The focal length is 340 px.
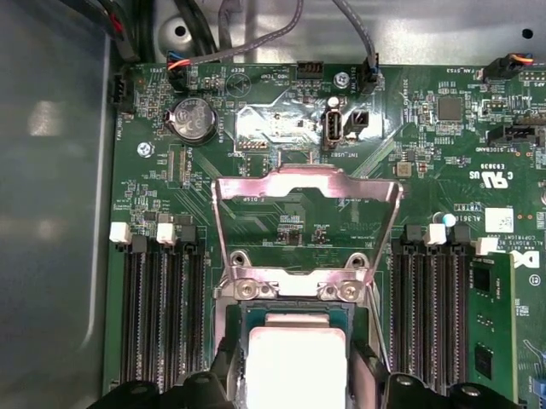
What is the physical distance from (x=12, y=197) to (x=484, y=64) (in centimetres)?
21.9

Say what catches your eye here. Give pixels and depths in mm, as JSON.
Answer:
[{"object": "green motherboard", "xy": [426, 145], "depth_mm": 160}]

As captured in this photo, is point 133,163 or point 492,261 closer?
point 492,261

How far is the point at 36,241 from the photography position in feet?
0.386

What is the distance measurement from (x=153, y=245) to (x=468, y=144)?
15.4 cm

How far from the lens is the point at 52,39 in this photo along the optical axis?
0.407 feet

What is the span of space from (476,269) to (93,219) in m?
0.172

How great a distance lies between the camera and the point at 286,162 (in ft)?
0.529

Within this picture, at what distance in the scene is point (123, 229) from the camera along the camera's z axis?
0.143 meters

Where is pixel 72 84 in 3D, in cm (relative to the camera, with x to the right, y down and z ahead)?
(-8.2, -5.1, 13.6)

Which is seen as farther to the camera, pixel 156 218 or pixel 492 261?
pixel 156 218

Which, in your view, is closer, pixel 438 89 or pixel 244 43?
pixel 438 89

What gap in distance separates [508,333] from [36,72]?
194 mm

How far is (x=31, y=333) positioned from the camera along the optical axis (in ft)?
0.383

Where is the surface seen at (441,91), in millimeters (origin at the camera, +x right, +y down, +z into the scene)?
(81, -57, 162)

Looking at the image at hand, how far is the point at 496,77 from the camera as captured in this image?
158mm

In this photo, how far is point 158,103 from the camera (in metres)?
0.165

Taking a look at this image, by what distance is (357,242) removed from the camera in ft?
0.519
